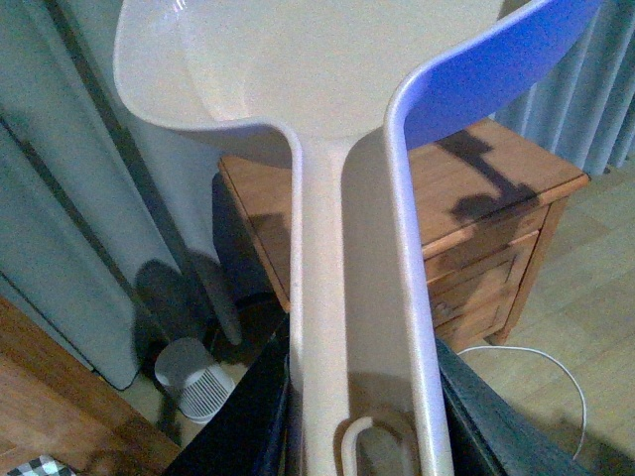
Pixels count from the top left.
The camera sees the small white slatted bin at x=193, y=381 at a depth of 77 cm.
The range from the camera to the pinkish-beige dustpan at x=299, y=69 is 20 cm.
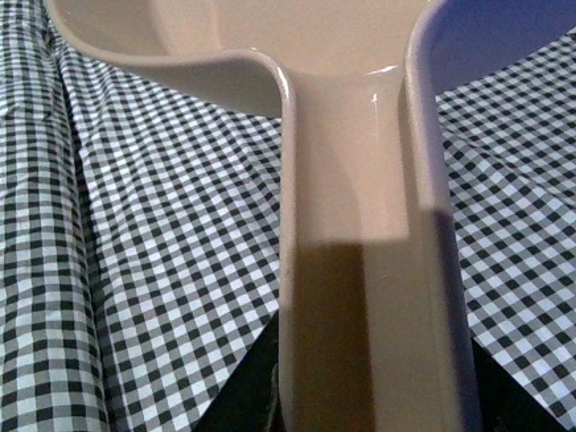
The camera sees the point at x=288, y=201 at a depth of 9 cm.
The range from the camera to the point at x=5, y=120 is 67 cm.
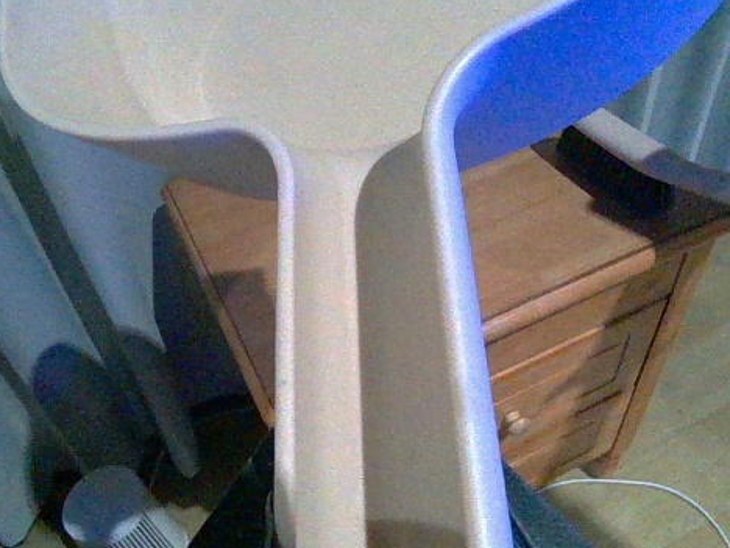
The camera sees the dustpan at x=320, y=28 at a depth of 20 cm.
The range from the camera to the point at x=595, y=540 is 84 cm.
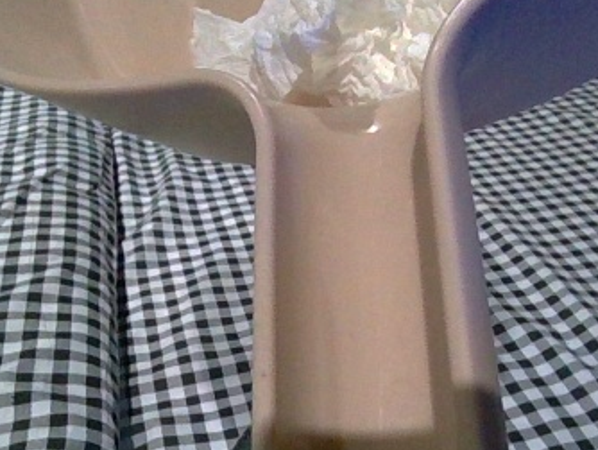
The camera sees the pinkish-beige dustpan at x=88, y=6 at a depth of 22 cm.
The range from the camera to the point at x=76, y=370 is 46 cm.
